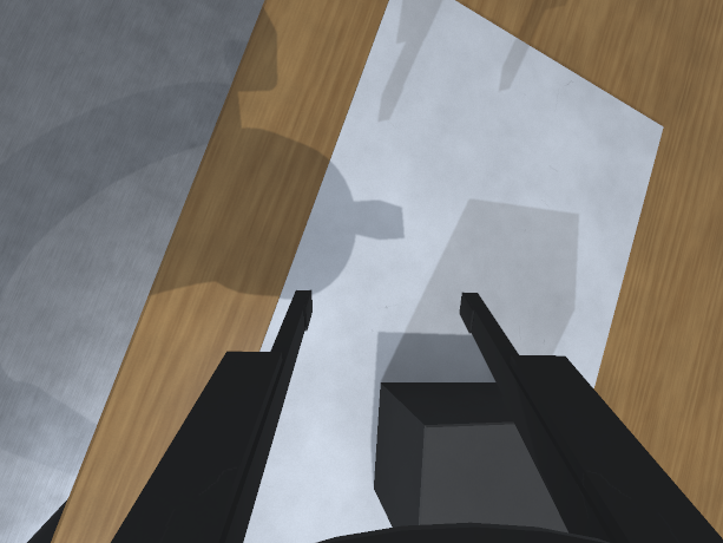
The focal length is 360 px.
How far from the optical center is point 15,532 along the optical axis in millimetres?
728

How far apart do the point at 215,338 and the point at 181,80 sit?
2.772 ft

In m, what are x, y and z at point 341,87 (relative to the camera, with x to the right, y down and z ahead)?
(-0.012, -0.114, 0.222)

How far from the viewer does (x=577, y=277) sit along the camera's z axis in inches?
10.19

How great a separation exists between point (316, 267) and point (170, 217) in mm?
728

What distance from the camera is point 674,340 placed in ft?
0.929

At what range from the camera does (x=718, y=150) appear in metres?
0.300

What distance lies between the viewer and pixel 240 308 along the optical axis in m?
0.205

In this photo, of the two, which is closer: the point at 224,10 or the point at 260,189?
the point at 260,189

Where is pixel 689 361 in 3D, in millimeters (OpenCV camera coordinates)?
(268, 74, 287)

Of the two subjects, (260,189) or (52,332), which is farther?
(52,332)

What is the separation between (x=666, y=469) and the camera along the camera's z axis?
0.914 ft

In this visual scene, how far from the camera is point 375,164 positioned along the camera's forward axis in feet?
0.734

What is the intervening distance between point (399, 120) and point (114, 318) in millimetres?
807

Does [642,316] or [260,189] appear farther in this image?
[642,316]

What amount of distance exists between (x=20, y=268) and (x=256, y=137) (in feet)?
2.730

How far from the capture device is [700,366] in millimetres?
289

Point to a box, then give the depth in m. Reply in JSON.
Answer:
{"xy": [455, 458], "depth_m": 0.158}
